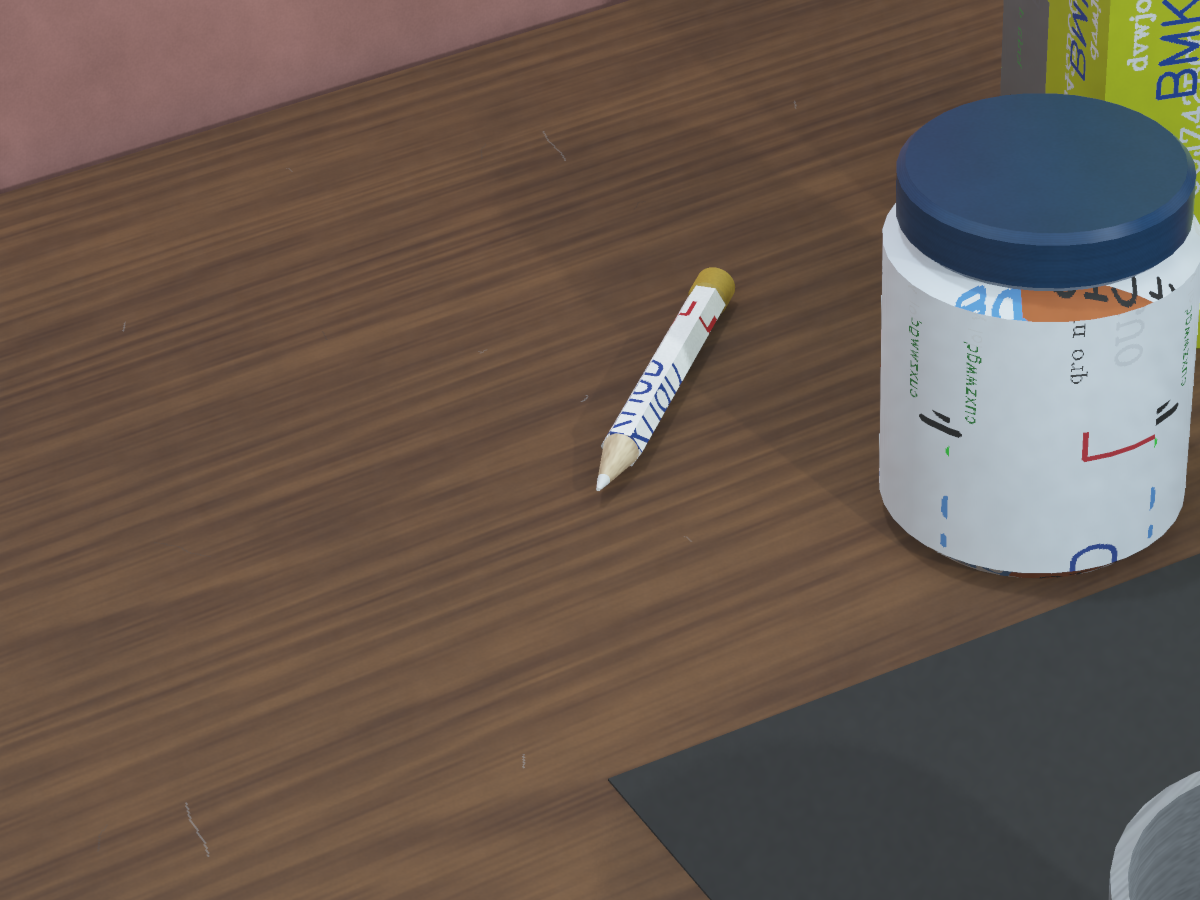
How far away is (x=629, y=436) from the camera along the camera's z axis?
825 millimetres

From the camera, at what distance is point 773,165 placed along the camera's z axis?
3.121 ft

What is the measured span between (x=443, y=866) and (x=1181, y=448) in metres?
0.204

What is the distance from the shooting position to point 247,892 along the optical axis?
707mm

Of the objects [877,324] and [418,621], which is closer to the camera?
[418,621]

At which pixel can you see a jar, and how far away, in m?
(1038,334), 0.742 m

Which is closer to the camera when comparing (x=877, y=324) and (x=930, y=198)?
(x=930, y=198)

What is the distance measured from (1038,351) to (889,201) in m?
0.195

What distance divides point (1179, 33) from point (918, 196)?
10.2cm

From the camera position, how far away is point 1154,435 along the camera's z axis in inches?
30.22

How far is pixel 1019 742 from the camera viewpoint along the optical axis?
737 mm

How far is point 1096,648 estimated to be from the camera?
0.764 meters

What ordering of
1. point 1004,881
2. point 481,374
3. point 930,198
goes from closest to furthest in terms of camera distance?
point 1004,881 < point 930,198 < point 481,374

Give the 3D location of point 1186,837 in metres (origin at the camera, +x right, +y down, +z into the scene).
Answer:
(0.105, 0.069, 0.597)

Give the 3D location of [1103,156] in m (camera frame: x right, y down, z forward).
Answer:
(0.114, -0.067, 0.759)

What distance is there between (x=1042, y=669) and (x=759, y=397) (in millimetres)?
130

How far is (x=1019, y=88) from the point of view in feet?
2.884

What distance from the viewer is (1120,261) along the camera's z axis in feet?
2.419
